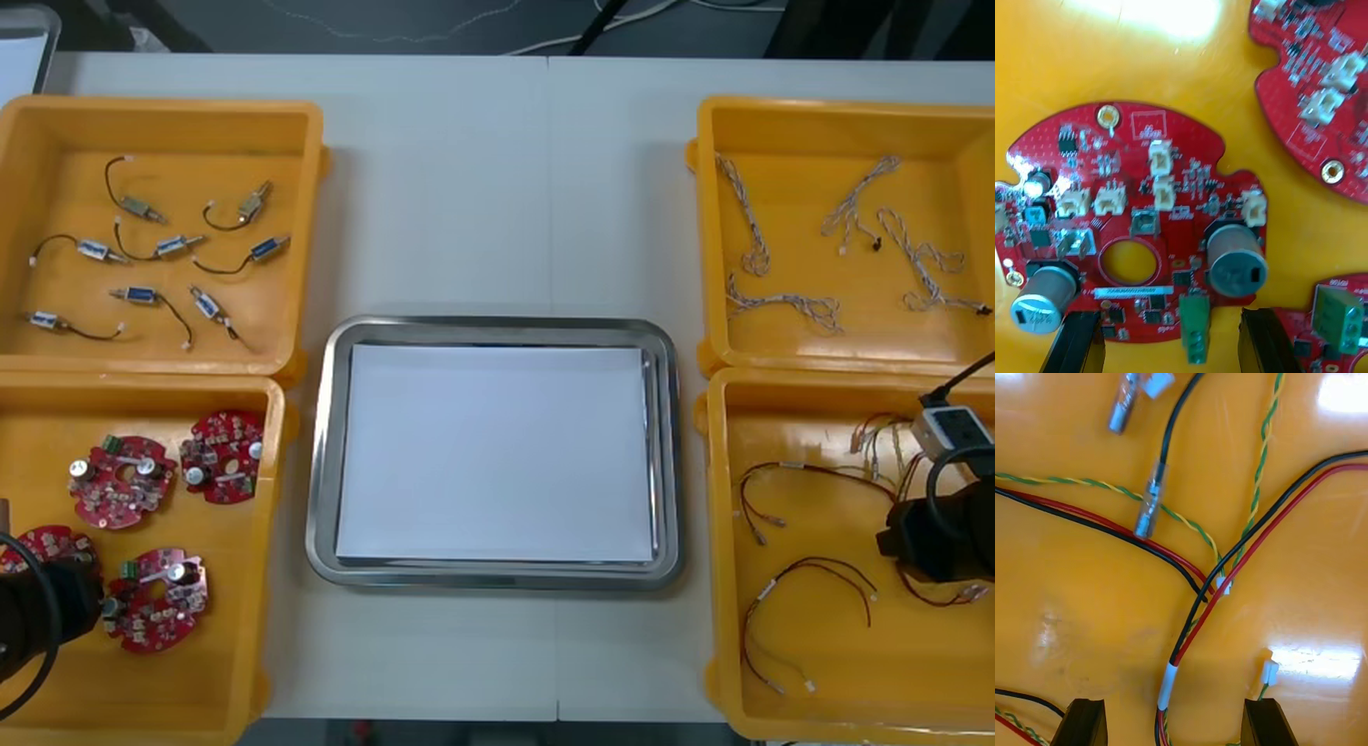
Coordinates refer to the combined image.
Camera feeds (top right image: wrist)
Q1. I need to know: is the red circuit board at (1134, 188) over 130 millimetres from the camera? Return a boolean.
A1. False

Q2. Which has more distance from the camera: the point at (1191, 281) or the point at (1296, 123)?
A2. The point at (1191, 281)

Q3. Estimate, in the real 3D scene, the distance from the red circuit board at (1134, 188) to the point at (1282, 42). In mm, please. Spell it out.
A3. Fifty-nine millimetres

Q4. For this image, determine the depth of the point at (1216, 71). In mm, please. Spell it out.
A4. Ninety-seven millimetres

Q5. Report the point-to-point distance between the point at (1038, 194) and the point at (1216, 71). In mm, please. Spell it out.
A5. Sixty-seven millimetres

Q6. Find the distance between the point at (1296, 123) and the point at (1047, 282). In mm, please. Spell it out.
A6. Ninety millimetres

